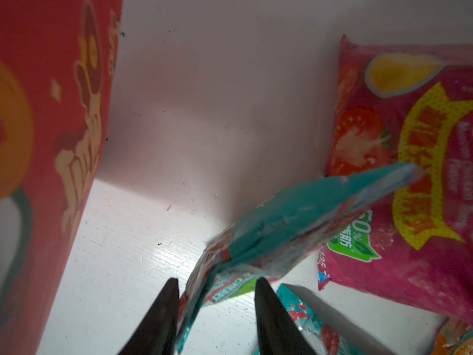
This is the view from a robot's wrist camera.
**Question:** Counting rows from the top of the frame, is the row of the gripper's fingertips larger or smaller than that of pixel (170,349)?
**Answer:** Smaller.

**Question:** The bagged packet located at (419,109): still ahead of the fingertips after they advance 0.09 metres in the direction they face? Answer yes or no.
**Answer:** No.

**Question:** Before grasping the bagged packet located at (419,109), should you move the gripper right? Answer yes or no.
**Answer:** Yes.

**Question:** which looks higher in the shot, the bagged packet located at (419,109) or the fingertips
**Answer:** The bagged packet located at (419,109).

